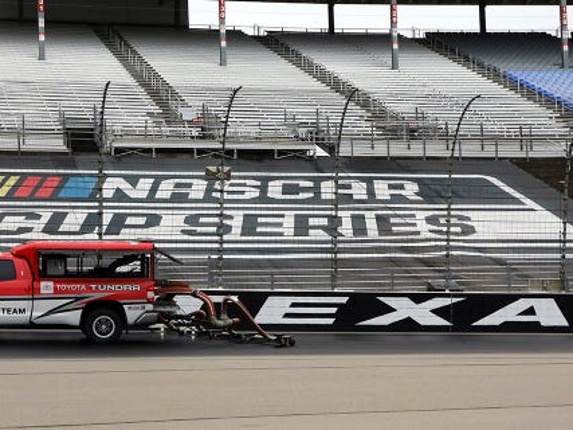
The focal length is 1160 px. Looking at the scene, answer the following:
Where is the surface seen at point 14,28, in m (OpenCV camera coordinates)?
(-12.08, -8.24, 51.10)

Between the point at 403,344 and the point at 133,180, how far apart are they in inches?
505

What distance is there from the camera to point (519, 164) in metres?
34.0

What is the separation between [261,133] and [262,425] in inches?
984

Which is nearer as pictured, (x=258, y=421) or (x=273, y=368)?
(x=258, y=421)

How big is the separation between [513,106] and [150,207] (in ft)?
63.6

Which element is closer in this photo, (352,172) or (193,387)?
(193,387)

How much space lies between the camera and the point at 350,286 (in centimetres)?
2484

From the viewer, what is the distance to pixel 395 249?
84.4 ft

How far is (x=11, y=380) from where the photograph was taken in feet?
44.9

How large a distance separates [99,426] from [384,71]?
39.2 m

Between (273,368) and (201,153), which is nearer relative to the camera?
(273,368)

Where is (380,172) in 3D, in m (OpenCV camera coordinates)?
(2.66, -1.20, 32.80)

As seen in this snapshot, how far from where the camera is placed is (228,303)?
811 inches

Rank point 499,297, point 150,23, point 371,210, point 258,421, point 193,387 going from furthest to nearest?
point 150,23 > point 371,210 > point 499,297 > point 193,387 > point 258,421

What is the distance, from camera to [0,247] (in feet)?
75.1

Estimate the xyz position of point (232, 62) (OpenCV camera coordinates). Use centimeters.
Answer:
(-227, -643, 4878)

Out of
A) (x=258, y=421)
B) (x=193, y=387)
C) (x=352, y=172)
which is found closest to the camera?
(x=258, y=421)

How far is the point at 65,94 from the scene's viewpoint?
1548 inches

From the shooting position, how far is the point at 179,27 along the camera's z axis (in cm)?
5499

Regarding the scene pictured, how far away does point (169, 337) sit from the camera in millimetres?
19737

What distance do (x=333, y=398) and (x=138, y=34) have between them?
136ft

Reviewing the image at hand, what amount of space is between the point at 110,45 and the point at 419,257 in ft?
90.8
